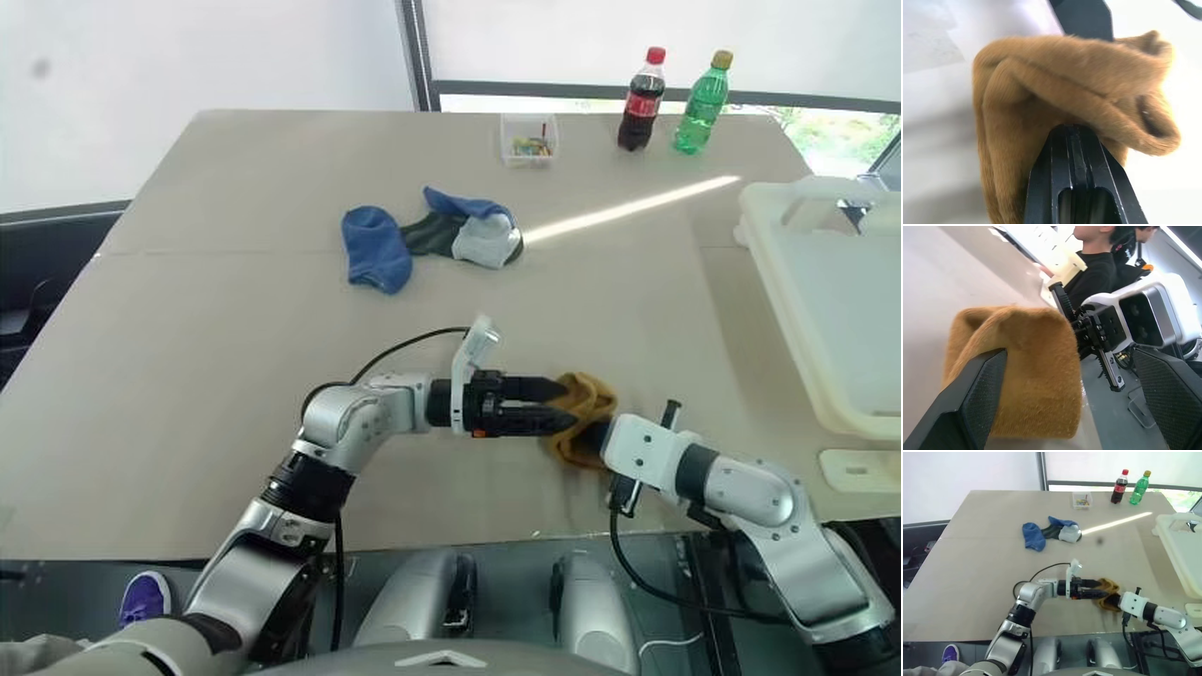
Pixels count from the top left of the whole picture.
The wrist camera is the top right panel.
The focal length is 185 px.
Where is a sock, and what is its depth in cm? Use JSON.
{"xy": [1043, 84], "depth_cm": 7.0}
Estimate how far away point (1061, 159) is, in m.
0.065
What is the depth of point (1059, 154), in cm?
6.7
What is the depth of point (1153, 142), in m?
0.068
